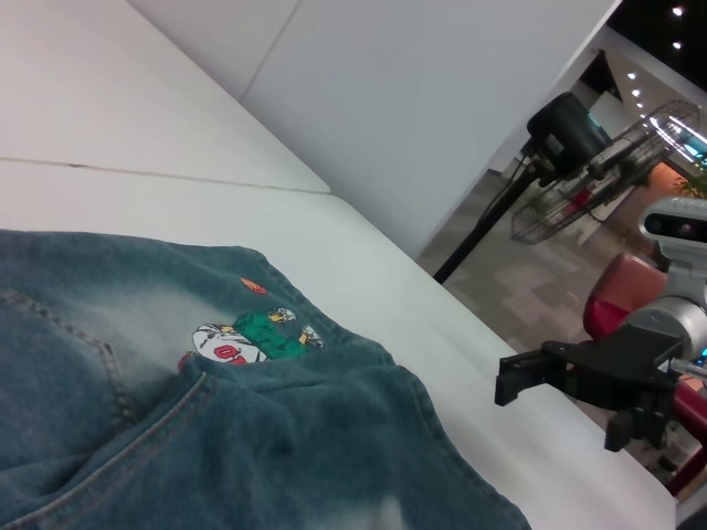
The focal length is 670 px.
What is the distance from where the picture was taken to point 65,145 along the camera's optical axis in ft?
1.823

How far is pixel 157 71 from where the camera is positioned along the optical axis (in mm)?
890

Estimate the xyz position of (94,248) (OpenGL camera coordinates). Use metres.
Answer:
(-0.152, 0.011, -0.408)

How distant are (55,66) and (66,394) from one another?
0.488 m

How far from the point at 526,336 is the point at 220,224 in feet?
9.775

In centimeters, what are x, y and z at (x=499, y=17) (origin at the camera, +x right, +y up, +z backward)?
(19.5, 31.9, -86.2)

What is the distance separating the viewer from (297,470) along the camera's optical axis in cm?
36.0

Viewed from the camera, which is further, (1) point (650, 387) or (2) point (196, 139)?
(2) point (196, 139)

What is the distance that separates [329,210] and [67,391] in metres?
0.566

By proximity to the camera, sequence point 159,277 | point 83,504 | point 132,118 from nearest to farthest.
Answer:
point 83,504
point 159,277
point 132,118

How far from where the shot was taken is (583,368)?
0.469 metres

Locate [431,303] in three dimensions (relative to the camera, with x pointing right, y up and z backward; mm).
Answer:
(100, -42, -794)

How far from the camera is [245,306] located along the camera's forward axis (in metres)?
0.481

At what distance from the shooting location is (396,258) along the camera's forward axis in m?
0.857

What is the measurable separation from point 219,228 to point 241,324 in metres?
0.171

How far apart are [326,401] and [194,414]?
4.37 inches

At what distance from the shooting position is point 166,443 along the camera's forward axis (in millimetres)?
297

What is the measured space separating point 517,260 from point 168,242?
379.2cm

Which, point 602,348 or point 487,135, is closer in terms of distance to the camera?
point 602,348

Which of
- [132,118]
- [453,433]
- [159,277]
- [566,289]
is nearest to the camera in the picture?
[159,277]

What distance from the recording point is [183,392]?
32.4 cm

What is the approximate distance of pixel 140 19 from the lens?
107.0 centimetres

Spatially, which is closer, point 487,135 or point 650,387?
point 650,387
